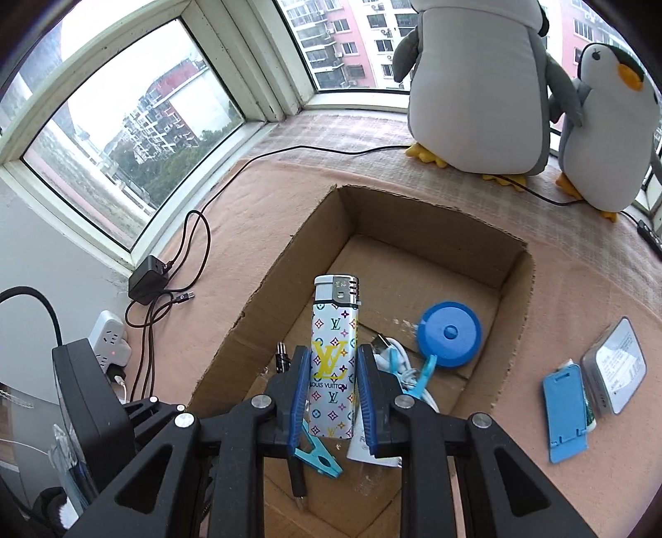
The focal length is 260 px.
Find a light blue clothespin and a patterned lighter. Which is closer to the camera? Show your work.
Light blue clothespin: pixel (318, 458), depth ≈ 15.6 cm
Patterned lighter: pixel (332, 398), depth ≈ 10.7 cm
Compare the depths: 10.7 < 15.6
Answer: patterned lighter
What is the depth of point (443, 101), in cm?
19.0
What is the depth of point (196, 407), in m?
0.17
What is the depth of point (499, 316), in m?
0.17
